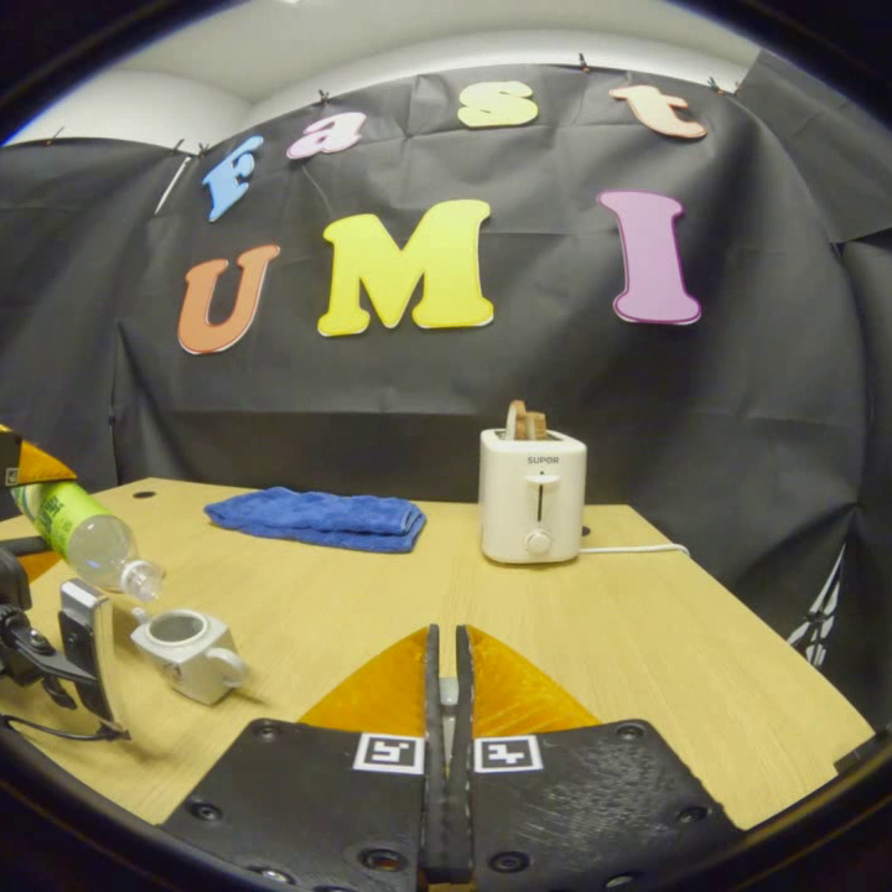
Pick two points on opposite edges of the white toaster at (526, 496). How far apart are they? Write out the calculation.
Actual size ≈ 12.4 cm
Edge pixels: (480, 495), (584, 498)
Size in the image = √((584 - 480)² + (498 - 495)²) = 104 px
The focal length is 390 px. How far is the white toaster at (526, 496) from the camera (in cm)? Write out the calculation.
Distance = focal length · actual size / size in the image = 390 · 12.4 / 104 = 46.5 cm
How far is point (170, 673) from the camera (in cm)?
16.3
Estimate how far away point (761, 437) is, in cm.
53.7
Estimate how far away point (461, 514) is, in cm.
66.1
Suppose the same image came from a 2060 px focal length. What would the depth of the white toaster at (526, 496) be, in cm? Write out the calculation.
Distance = focal length · actual size / size in the image = 2060 · 12.4 / 104 = 245.6 cm
